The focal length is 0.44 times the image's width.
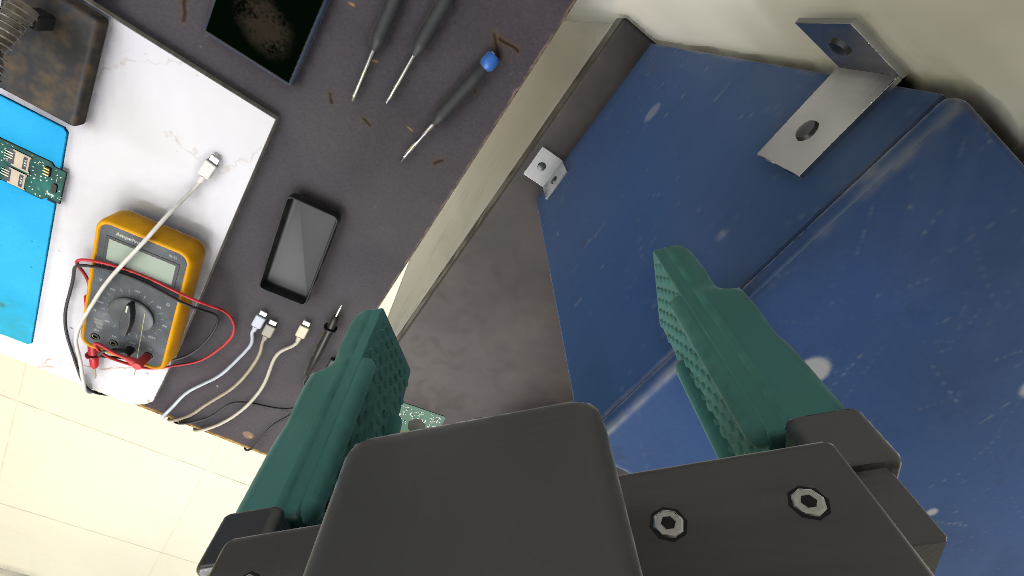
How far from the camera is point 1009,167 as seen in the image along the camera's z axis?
0.433ft

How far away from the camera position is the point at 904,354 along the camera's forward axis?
164 mm

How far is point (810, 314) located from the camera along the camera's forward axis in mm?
155

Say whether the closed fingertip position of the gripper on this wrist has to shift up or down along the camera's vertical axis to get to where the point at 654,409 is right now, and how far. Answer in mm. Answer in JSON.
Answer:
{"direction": "down", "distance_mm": 36}

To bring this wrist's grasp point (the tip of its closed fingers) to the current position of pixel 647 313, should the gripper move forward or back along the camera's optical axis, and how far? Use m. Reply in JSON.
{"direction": "forward", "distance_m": 0.038}

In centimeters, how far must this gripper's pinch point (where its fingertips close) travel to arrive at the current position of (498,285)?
33.5

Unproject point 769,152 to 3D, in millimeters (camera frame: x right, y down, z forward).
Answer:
(97, -51, 177)

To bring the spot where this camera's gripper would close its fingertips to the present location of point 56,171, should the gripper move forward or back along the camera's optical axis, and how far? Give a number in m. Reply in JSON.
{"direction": "forward", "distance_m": 0.256}

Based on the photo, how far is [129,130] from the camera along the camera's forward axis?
40.1cm

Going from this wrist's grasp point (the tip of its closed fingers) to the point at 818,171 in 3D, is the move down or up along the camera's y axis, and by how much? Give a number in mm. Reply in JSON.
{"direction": "up", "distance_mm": 47}

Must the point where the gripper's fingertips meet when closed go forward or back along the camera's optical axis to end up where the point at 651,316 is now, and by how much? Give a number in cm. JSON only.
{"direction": "forward", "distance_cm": 3.5}

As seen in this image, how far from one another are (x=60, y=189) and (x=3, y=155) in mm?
46

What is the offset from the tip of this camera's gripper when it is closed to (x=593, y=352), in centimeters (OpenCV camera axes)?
(3.4, 2.1, 6.0)

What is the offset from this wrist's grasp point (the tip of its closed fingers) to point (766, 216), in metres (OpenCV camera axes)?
(0.085, -0.034, 0.007)

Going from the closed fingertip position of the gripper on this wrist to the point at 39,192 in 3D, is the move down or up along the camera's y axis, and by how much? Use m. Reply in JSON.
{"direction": "up", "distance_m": 0.094}

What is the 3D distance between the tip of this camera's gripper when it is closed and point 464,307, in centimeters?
35.2

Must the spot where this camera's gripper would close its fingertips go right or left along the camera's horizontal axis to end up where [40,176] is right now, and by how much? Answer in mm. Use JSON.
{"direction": "left", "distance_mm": 419}

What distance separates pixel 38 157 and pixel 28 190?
0.04 meters

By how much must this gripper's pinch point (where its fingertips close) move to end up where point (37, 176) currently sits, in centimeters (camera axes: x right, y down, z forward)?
(-42.2, -10.7, 25.8)
